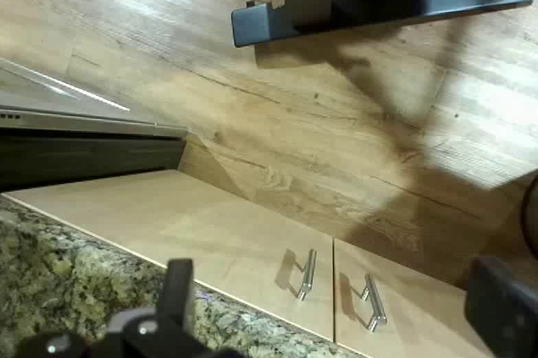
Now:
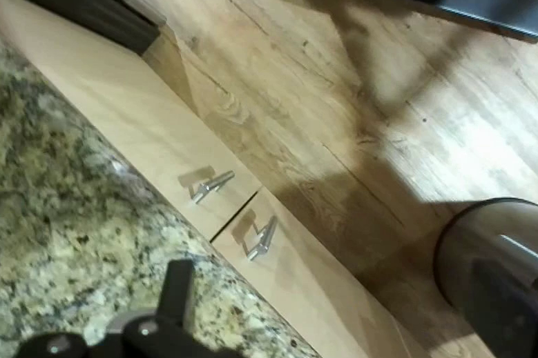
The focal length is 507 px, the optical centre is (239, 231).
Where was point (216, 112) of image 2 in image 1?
[261, 188]
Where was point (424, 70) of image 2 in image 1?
[435, 72]
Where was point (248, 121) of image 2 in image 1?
[294, 183]
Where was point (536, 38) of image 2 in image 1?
[530, 0]
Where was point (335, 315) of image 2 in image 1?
[466, 343]
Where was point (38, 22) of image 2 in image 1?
[103, 197]
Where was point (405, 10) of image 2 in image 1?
[394, 28]
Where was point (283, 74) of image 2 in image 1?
[307, 131]
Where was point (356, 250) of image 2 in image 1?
[444, 259]
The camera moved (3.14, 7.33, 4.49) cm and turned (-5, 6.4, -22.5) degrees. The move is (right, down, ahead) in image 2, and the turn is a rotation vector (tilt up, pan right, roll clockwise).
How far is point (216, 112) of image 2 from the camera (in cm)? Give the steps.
In image 1: (261, 188)
Lens distortion: small
With the camera's turn undone = (261, 188) rotated by (5, -6.4, 22.5) degrees = (229, 145)
Parallax in y = 145 - 112 = 33 px
Pixels from centre = 145 - 231 = -86 px
Depth = (focal length · move down - pixels from centre · move ahead) / parallax = (507 · 7.33 - (-86) · 4.49) / 33 = (3716.31 - (-386.14)) / 33 = 4102.45 / 33 = 124.3 cm
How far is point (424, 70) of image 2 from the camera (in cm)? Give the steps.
In image 1: (435, 72)
Lens distortion: small
With the camera's turn undone = (435, 72) rotated by (5, -6.4, 22.5) degrees = (430, 107)
Parallax in y = 107 - 70 = 37 px
Pixels from centre = 107 - 231 = -124 px
Depth = (focal length · move down - pixels from centre · move ahead) / parallax = (507 · 7.33 - (-124) · 4.49) / 37 = (3716.31 - (-556.76)) / 37 = 4273.07 / 37 = 115.5 cm
